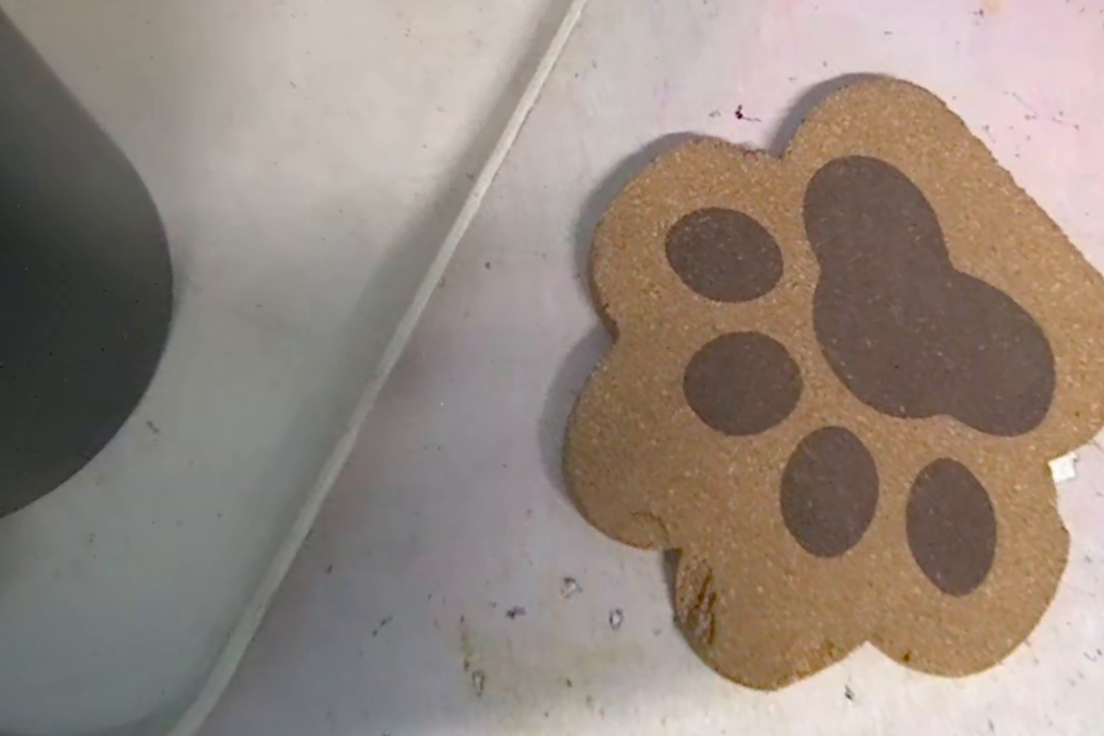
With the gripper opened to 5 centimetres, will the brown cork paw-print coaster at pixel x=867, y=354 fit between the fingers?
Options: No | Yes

No

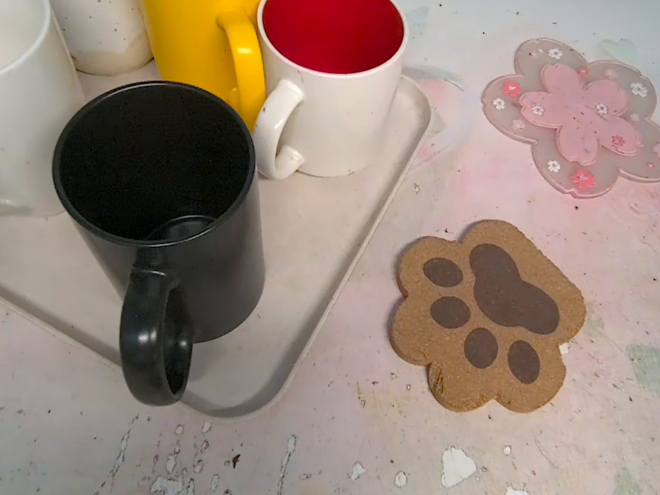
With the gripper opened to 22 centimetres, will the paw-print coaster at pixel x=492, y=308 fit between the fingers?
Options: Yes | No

Yes

